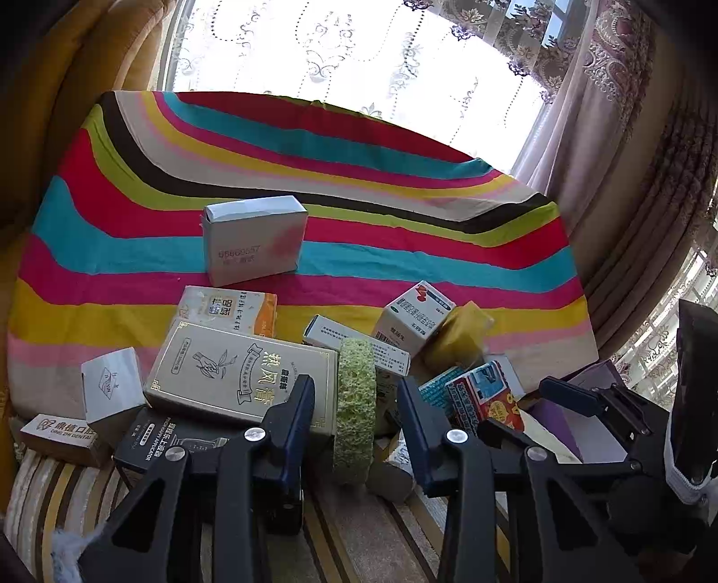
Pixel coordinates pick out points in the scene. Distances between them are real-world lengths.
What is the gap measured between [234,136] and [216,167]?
0.12 m

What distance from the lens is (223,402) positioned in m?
0.11

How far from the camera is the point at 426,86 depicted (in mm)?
498

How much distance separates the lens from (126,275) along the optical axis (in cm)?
19.5

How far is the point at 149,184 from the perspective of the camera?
0.28m

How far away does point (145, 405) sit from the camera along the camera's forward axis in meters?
0.10

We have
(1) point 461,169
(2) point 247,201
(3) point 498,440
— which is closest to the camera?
(3) point 498,440

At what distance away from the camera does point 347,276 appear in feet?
0.94

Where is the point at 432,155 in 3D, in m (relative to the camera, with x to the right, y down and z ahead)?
(0.203, -0.401, 0.618)

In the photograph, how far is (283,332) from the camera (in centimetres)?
21.3

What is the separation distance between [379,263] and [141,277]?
0.26 m

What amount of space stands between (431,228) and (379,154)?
25.6 centimetres

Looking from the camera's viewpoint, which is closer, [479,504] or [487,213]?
[479,504]

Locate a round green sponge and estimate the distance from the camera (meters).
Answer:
(354, 412), 0.113 meters

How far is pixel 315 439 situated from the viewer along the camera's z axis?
0.390 feet

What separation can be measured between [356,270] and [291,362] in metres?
0.18

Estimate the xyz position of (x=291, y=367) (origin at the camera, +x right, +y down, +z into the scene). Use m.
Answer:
(-0.032, 0.028, 0.135)

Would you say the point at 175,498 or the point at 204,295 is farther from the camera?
the point at 204,295
